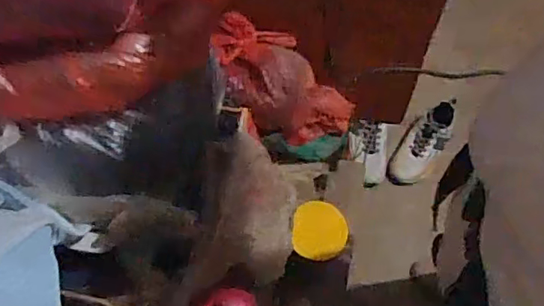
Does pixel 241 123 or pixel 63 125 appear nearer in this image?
pixel 63 125

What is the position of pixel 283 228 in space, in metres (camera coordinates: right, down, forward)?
(0.017, 0.111, 0.806)

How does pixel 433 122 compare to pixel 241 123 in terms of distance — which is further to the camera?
pixel 433 122

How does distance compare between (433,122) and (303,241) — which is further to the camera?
(433,122)

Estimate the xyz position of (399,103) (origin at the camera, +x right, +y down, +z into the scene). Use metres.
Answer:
(0.207, -0.081, 0.883)

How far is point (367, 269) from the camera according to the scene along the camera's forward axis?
4.397ft

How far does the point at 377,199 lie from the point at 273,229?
65.9 cm

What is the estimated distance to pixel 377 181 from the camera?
4.608 feet

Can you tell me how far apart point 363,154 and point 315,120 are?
565 millimetres

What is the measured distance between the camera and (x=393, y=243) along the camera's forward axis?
4.480 ft

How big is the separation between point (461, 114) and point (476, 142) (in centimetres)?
8.3

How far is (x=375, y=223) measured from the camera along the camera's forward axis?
137.7cm

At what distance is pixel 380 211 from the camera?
138.9 cm

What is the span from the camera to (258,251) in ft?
2.539

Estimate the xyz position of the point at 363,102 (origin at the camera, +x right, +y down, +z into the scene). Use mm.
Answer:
(147, -81, 871)

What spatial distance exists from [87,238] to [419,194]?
3.253 feet

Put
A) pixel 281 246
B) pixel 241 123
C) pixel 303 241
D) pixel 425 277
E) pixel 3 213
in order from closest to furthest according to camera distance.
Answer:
pixel 3 213 < pixel 241 123 < pixel 281 246 < pixel 303 241 < pixel 425 277

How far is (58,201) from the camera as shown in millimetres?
551

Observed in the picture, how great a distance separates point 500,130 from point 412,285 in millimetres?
505

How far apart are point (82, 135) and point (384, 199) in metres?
0.983

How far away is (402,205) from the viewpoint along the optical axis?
1.393 metres

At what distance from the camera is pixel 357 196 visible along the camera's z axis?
1.398 m

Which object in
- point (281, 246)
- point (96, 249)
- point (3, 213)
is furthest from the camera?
point (281, 246)
